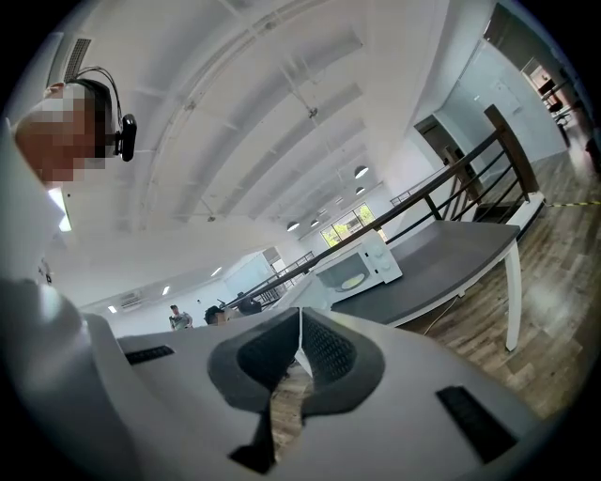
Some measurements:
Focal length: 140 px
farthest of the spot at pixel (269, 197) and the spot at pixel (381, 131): the spot at pixel (269, 197)
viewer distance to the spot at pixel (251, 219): 6.02 m
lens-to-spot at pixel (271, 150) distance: 3.57 m
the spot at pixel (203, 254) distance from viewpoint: 3.87 m
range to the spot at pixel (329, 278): 0.89 m
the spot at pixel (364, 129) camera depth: 4.06 m
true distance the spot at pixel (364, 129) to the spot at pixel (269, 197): 4.41 m
